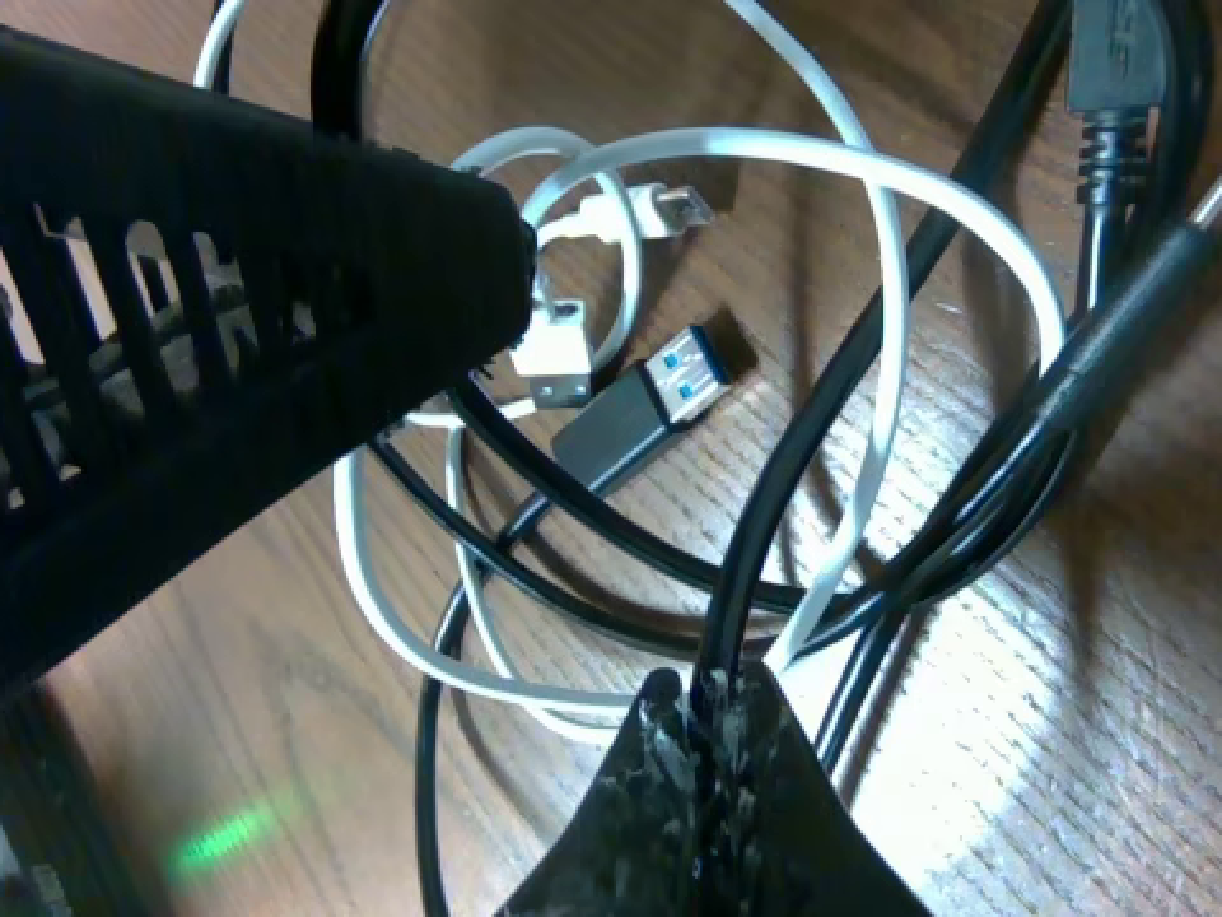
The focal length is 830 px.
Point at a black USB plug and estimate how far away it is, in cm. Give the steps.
Position in the image: (665, 390)
Edge pixels: (617, 381), (671, 442)
Span in pixels = √((671 - 617)² + (442 - 381)²) = 81 px
Real span ≈ 1.4 cm
Distance = focal length × real span / span in pixels = 830 × 1.4 / 81 = 14.3 cm
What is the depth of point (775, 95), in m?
0.13
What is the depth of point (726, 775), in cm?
7.1
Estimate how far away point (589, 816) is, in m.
0.07
